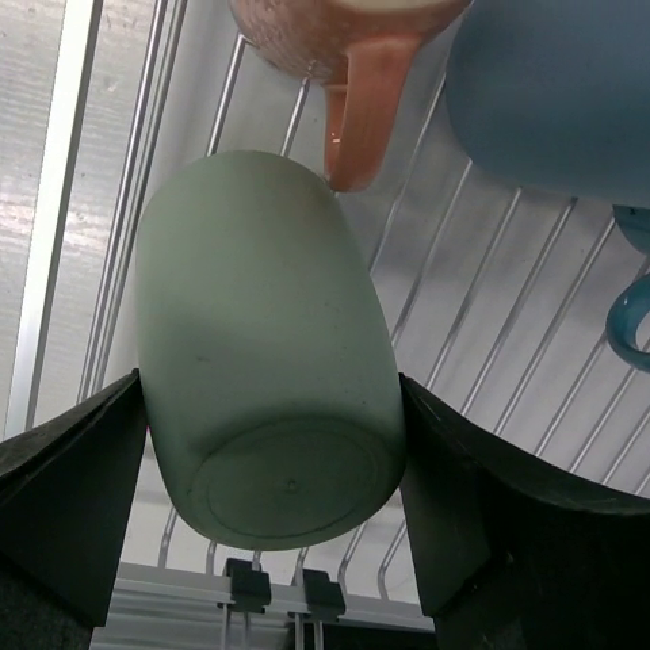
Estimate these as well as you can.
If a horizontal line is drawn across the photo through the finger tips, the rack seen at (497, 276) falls above it.
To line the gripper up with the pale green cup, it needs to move 2 millimetres right.
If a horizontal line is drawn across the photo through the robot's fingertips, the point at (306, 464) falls below it.
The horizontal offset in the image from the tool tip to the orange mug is 20 millimetres right.
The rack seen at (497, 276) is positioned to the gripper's right.
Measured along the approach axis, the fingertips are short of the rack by 111 millimetres.
